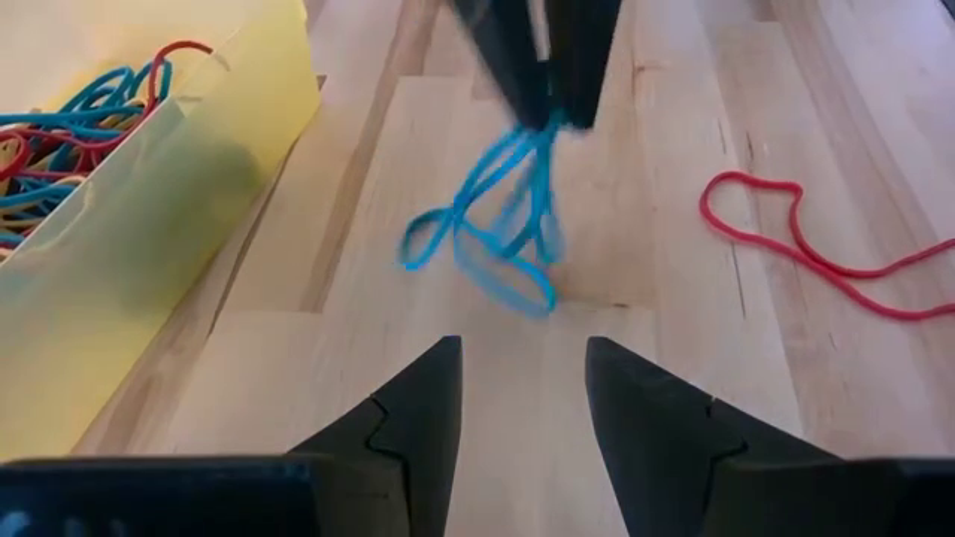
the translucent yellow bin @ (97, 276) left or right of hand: Left.
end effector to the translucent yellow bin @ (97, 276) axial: 5.4 centimeters.
